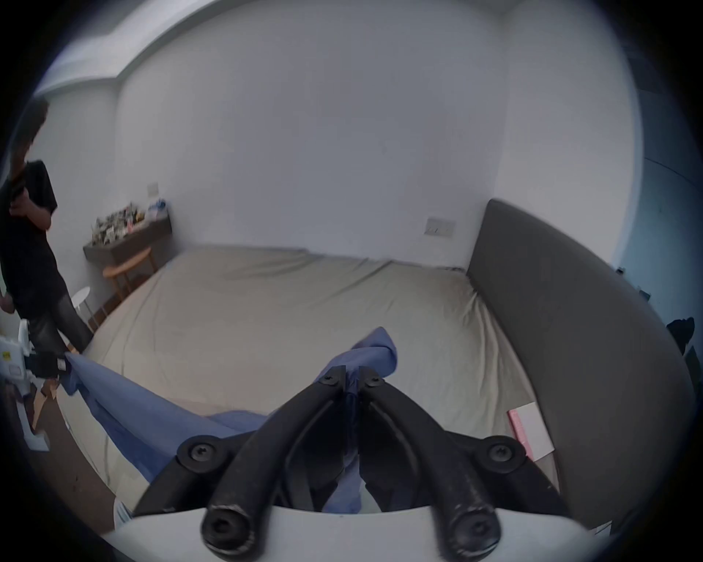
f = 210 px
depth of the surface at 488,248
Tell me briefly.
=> Estimated at 961mm.
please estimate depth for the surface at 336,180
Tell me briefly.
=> Around 1060mm.
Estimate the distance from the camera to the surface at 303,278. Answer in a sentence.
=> The depth is 1044mm.
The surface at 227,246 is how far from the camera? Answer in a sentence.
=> I'd say 1313mm.
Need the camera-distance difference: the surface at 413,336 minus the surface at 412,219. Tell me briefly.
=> Just about -377mm.
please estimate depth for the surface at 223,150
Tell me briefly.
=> Estimated at 971mm.
